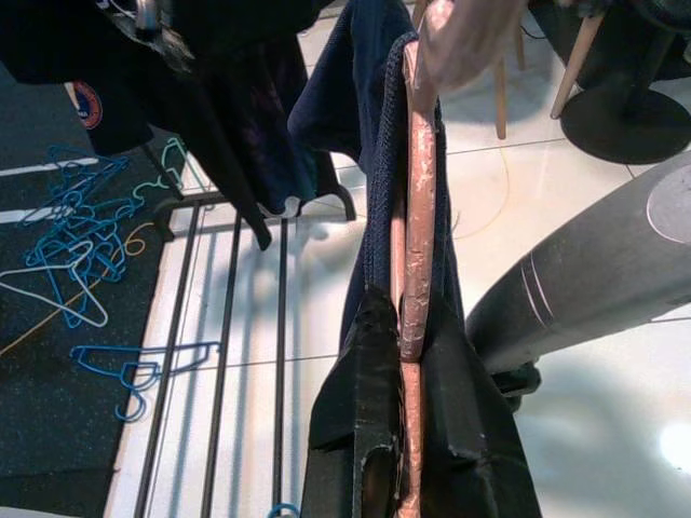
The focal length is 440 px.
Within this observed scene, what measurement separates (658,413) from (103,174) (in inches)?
57.24

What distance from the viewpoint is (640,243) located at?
0.260 m

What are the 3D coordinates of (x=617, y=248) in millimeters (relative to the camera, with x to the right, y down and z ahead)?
(171, -6, 275)

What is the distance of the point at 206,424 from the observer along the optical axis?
0.838m

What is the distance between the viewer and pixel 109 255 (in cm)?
108.0

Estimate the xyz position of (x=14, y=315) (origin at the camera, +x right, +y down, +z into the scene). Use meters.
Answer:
(-0.762, 0.131, 0.987)

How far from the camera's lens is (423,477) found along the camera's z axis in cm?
6.4

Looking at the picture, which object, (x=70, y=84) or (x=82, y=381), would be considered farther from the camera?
(x=82, y=381)

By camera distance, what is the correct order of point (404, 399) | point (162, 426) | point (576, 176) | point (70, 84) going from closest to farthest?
point (404, 399) → point (70, 84) → point (162, 426) → point (576, 176)

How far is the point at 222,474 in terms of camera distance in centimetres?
77.9

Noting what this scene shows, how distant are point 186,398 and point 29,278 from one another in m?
0.537

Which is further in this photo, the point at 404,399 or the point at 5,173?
the point at 5,173

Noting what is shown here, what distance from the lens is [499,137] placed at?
1268 mm

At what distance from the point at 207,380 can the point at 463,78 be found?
91.8 centimetres

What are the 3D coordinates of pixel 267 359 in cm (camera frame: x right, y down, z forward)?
(-17.0, 21.3, 91.0)

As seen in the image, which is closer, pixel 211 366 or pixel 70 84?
pixel 70 84

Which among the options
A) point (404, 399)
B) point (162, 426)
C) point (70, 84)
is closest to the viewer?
point (404, 399)

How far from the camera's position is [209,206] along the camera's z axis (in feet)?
3.866

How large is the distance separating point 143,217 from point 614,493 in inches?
46.86

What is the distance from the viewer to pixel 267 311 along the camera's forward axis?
980mm

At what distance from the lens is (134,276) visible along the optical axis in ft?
3.408

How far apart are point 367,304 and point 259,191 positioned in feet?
2.835

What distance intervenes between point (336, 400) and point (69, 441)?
0.969 meters
